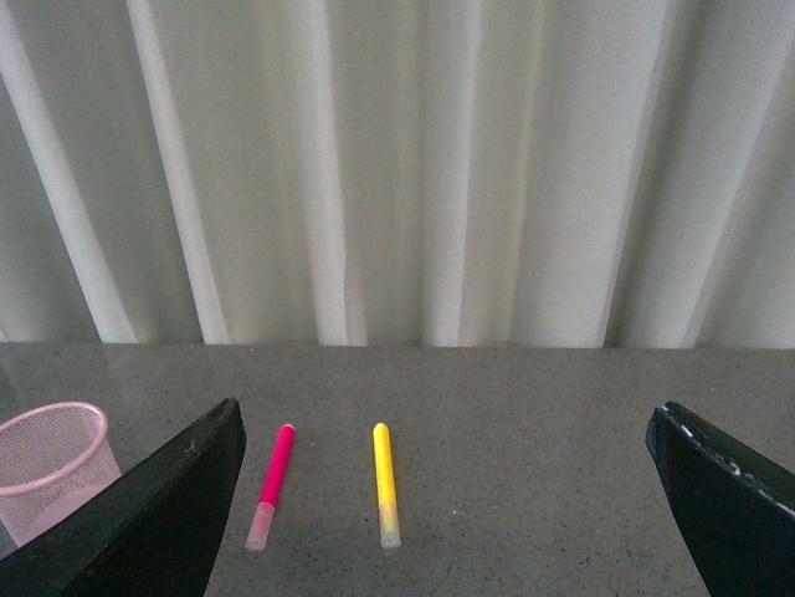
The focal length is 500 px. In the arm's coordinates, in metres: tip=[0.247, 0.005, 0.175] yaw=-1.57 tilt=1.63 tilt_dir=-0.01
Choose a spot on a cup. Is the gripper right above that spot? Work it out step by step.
Cup: at (67, 429)
Going straight down, the gripper lands: below the picture
Error right in the picture: about -0.275 m
Error up in the picture: about 0.223 m
Picture right, in the arm's axes = (cos(yaw), sin(yaw)) = (cos(-1.57), sin(-1.57)) = (0.001, -1.000)
Picture up, in the arm's axes = (-sin(yaw), cos(yaw)) = (1.000, 0.001)
Move = error right * picture right + error up * picture up = -0.275 * (0.001, -1.000) + 0.223 * (1.000, 0.001) = (0.223, 0.275) m
Target = tip + move = (0.247, 0.005) + (0.223, 0.275) = (0.470, 0.280) m
Distance to move = sqrt(0.223^2 + 0.275^2) = 0.354 m
Lined up (within 0.02 m)? 0.354 >= 0.02, so no
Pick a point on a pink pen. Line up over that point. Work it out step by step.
Pink pen: at (268, 498)
Going straight down, the gripper lands: below the picture
Error right in the picture: about -0.129 m
Error up in the picture: about 0.229 m
Picture right, in the arm's axes = (cos(yaw), sin(yaw)) = (cos(-1.57), sin(-1.57)) = (0.001, -1.000)
Picture up, in the arm's axes = (-sin(yaw), cos(yaw)) = (1.000, 0.001)
Move = error right * picture right + error up * picture up = -0.129 * (0.001, -1.000) + 0.229 * (1.000, 0.001) = (0.229, 0.129) m
Target = tip + move = (0.247, 0.005) + (0.229, 0.129) = (0.476, 0.134) m
Distance to move = sqrt(0.229^2 + 0.129^2) = 0.263 m
Lined up before the move (within 0.02 m)? 0.263 >= 0.02, so no
